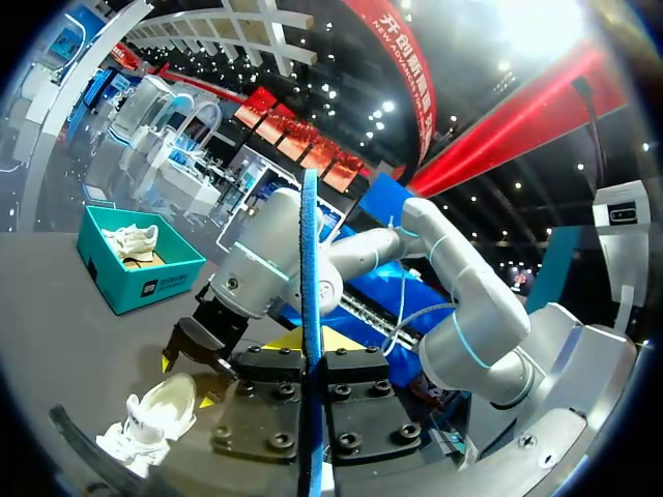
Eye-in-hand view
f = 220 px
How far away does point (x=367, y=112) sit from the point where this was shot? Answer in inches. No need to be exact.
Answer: It's roughly 170 inches from the lens.
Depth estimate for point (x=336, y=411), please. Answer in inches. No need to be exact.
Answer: Estimated at 2 inches.
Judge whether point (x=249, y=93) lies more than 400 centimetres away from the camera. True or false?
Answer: true
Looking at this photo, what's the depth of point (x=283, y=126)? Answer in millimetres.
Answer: Maybe 5578 millimetres.
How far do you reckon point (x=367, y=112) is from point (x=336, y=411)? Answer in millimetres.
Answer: Just about 5427 millimetres.
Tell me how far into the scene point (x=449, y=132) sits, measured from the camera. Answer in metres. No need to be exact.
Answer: Point (x=449, y=132) sits about 3.50 metres away.
